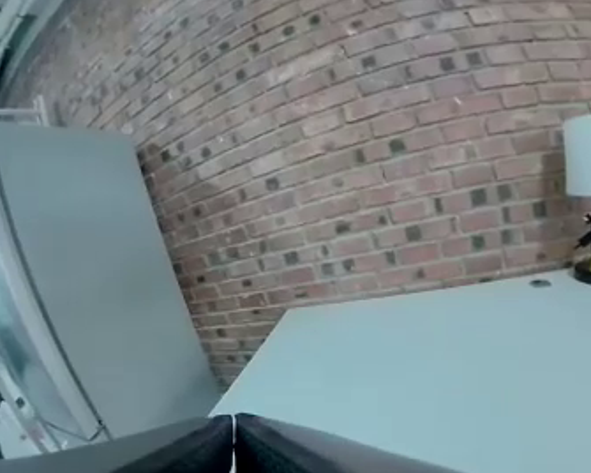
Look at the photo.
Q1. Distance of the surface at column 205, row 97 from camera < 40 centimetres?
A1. no

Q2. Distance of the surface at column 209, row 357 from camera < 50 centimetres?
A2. no

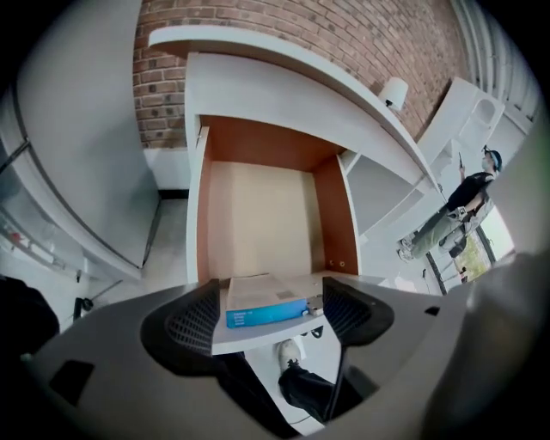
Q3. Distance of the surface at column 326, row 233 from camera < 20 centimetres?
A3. no

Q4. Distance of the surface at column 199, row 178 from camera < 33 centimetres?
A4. yes

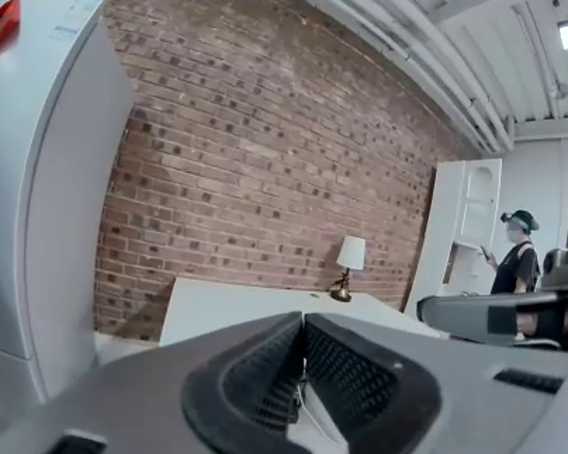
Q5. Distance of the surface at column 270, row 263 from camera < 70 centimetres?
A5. no

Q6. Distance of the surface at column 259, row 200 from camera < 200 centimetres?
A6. yes

